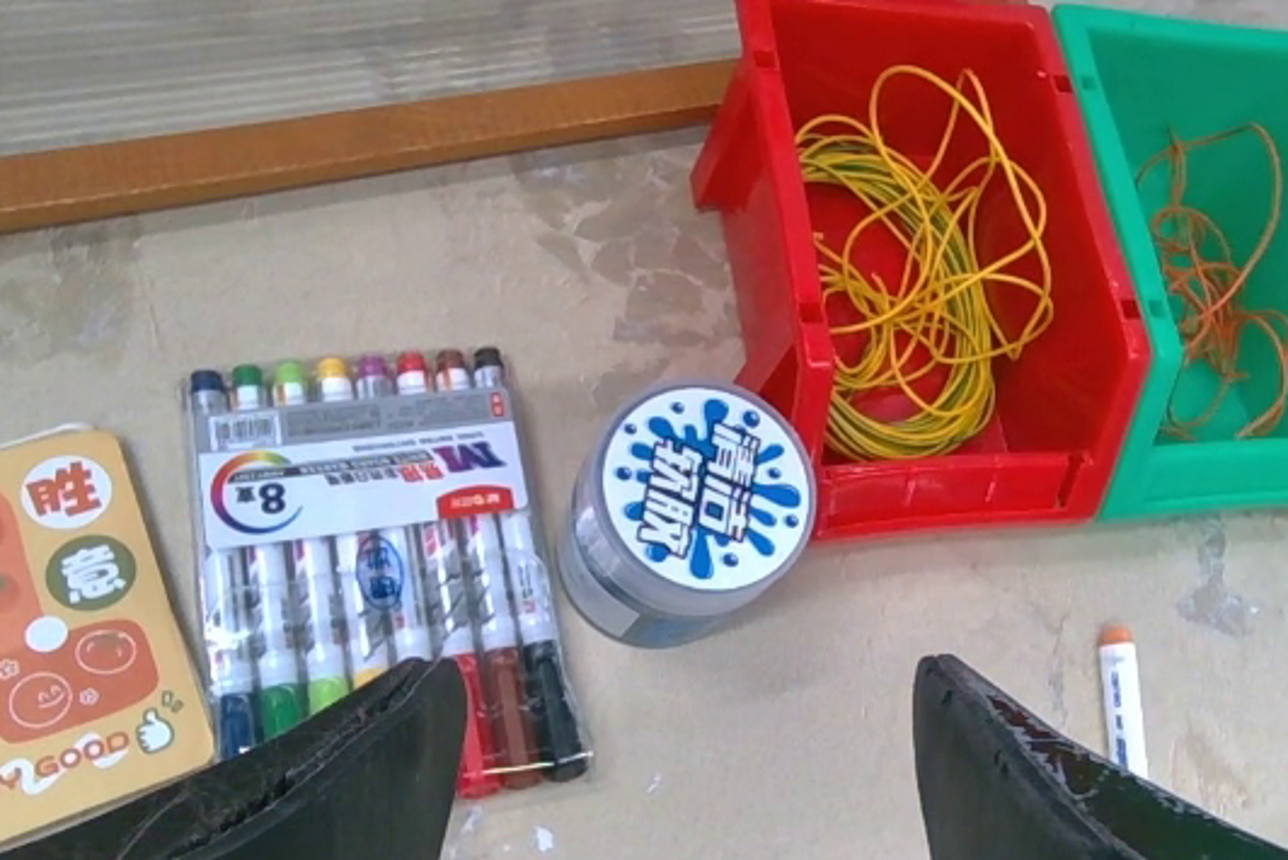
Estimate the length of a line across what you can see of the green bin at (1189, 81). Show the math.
True size ≈ 18.3 cm
Opposite edges: (1225, 27), (1269, 505)
Size in the image = √((1269 - 1225)² + (505 - 27)²) = 480 px
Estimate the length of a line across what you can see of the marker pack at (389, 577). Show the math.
True size ≈ 9.7 cm
Opposite edges: (199, 598), (543, 561)
Size in the image = √((543 - 199)² + (598 - 561)²) = 346 px
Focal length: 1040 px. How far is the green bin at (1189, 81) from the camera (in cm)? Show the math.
Depth = focal length · true size / size in the image = 1040 · 18.3 / 480 = 39.6 cm
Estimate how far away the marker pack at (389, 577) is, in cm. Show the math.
Depth = focal length · true size / size in the image = 1040 · 9.7 / 346 = 29.2 cm
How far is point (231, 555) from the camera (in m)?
0.30
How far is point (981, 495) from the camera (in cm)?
34.7
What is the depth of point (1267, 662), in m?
0.41
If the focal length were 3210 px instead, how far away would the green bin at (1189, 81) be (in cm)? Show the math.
Depth = focal length · true size / size in the image = 3210 · 18.3 / 480 = 122.4 cm
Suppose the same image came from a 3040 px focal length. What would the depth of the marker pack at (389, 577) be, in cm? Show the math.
Depth = focal length · true size / size in the image = 3040 · 9.7 / 346 = 85.2 cm
